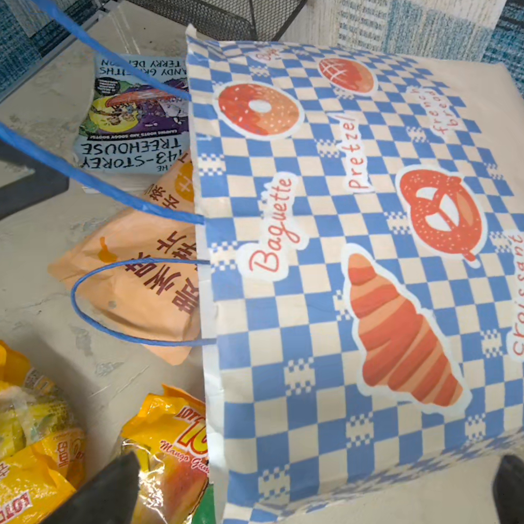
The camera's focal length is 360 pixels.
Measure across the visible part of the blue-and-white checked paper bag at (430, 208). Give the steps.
Real span ≈ 27.1 cm
Opposite edges: (422, 58), (445, 466)
Span in the image = √((445 − 422)² + (466 − 58)²) = 409 px
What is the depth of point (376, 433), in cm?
15.5
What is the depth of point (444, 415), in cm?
16.6
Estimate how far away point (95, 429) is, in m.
0.342
